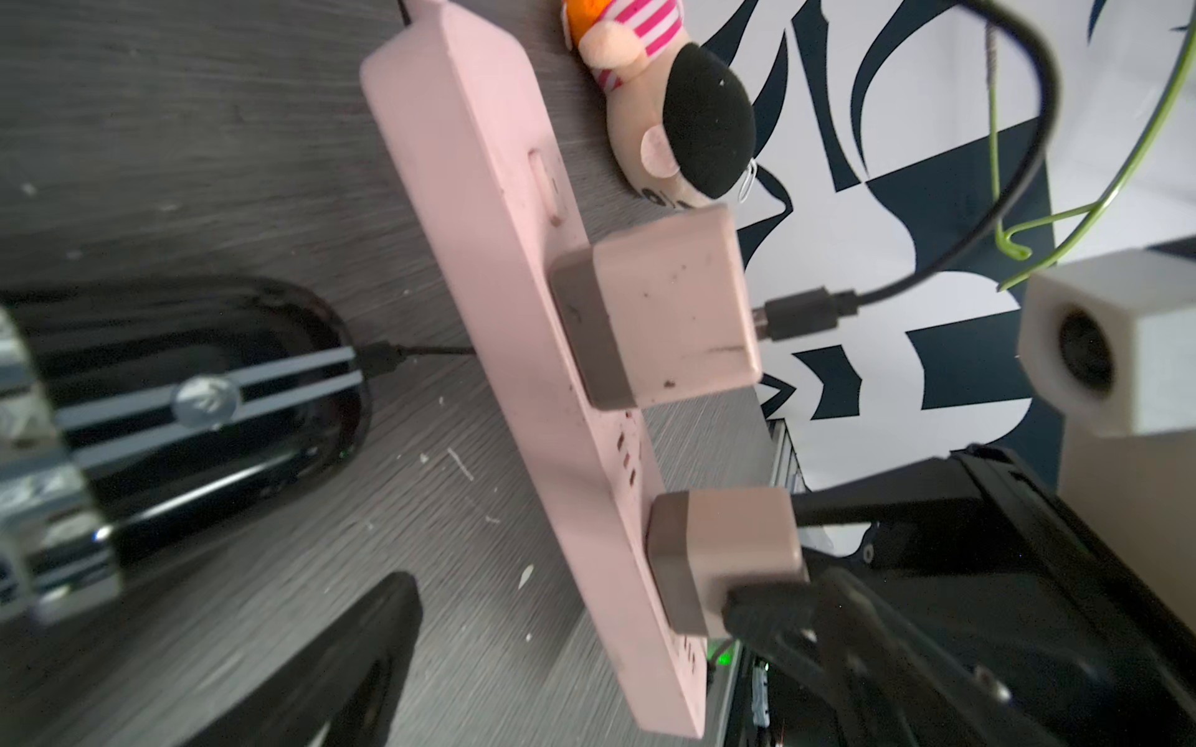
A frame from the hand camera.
What's the grasp width for the beige adapter at (650, 294)?
Answer:
42mm
Looking at this photo, what's the depth of the pink power strip at (450, 86)?
Answer:
80mm
How far off is the beige adapter at (650, 294) from whoever took this picture?
Answer:
93mm
